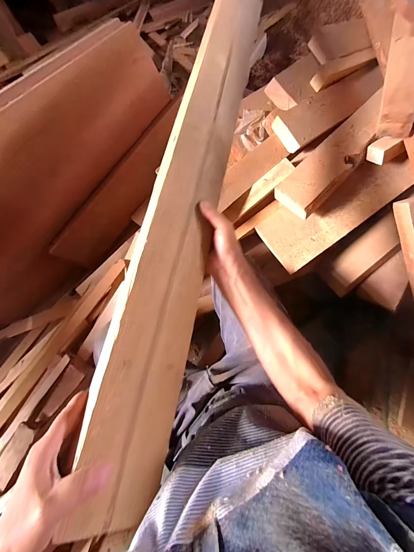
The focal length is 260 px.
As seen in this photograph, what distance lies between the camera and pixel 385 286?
0.763m

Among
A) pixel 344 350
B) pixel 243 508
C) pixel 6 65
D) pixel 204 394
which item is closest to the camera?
pixel 243 508

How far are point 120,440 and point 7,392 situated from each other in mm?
665

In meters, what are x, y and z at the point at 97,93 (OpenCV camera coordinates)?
(-0.321, -0.551, 0.697)

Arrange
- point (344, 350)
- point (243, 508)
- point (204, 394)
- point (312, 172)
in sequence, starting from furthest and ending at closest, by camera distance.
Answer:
point (344, 350) → point (312, 172) → point (204, 394) → point (243, 508)

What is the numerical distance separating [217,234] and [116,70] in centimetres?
69.0

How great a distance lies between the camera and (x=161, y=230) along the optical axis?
391mm

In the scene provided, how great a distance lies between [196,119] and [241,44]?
0.272 metres

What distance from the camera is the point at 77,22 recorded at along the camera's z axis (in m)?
1.065

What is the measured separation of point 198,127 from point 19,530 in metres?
0.553

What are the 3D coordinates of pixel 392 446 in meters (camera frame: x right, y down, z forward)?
(0.176, 0.152, 0.260)

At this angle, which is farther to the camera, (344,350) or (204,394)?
(344,350)

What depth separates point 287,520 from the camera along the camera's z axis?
249 mm

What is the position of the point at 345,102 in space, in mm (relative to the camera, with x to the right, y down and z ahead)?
(469, -593, 725)

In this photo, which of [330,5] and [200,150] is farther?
[330,5]

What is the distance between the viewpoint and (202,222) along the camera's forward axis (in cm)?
42.7

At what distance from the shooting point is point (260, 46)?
98.1cm

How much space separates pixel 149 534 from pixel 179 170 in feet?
1.455

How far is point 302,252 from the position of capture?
70.6cm

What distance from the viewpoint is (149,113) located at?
83.2cm

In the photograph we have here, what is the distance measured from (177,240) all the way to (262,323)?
0.187 m

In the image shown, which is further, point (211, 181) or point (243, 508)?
point (211, 181)

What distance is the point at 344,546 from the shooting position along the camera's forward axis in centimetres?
20.9
